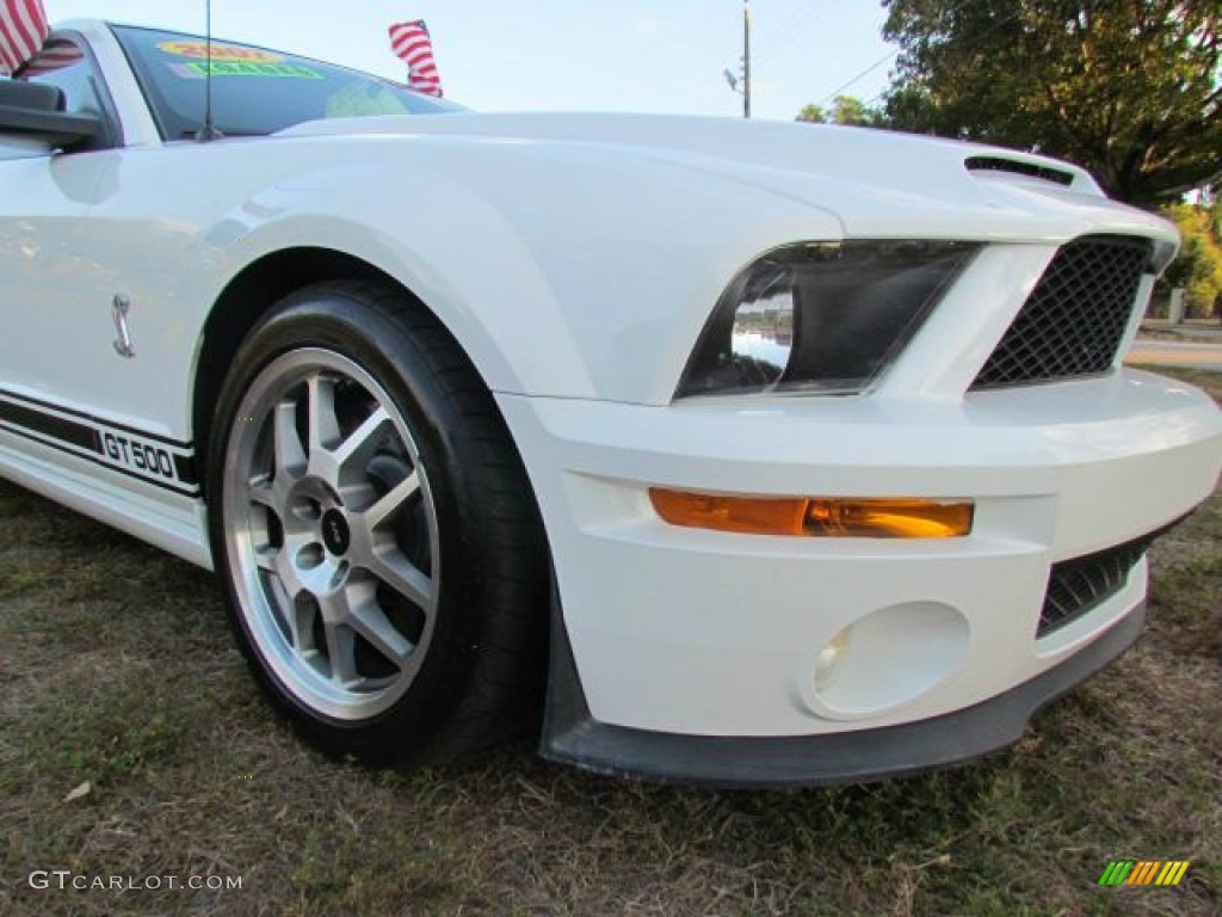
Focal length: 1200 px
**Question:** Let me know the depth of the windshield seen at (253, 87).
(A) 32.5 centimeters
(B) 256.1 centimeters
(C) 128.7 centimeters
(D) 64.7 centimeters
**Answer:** B

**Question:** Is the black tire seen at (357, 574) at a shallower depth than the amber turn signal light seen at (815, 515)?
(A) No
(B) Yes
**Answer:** A

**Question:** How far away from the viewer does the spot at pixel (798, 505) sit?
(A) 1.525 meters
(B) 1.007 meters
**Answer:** A

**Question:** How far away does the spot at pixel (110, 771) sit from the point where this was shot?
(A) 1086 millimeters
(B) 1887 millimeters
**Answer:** B

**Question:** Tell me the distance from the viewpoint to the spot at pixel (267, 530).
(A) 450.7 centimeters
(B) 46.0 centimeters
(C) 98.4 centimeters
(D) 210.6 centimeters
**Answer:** D

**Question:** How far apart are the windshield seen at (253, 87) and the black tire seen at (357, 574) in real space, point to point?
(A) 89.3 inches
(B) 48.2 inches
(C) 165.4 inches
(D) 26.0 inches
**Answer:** B

